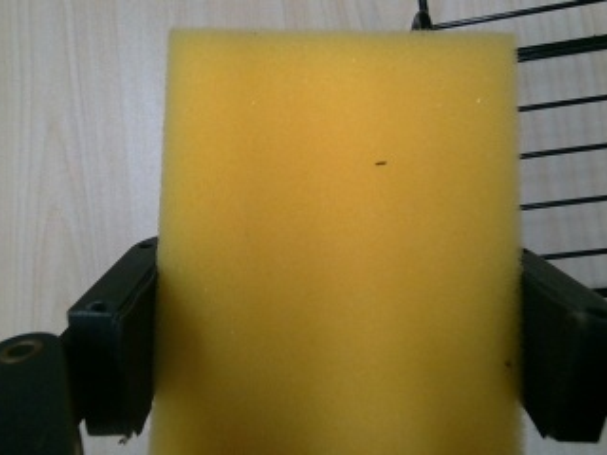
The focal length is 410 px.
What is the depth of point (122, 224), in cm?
19.1
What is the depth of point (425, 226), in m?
0.073
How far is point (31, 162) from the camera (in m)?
0.198
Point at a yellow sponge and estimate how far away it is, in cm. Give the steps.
Position in the image: (338, 249)
Endpoints: (160, 242), (518, 242)
Span in pixels = 518 - 160 = 358 px
Physical span ≈ 6.5 cm
Depth = focal length * physical span / span in pixels = 410 * 6.5 / 358 = 7.4 cm
